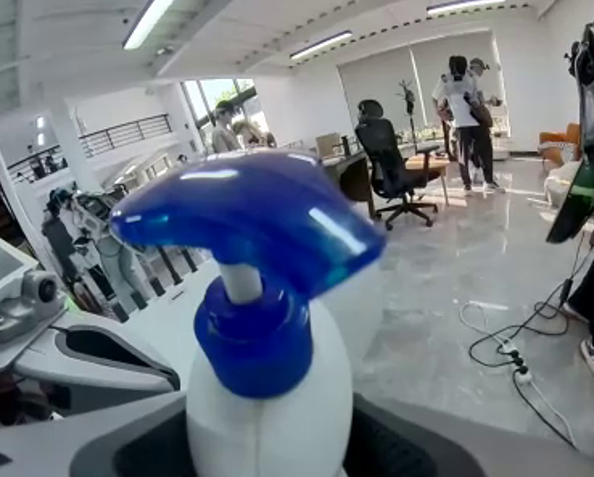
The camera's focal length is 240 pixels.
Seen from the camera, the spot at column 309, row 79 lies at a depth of 18.7 feet.
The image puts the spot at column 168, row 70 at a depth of 10.6 feet.
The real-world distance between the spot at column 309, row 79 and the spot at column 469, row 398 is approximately 22.2 feet.
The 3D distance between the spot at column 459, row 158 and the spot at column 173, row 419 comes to 11.0 feet.
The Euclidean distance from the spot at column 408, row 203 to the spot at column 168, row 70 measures 12.9 feet.
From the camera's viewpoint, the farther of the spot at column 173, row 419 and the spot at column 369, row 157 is the spot at column 369, row 157.
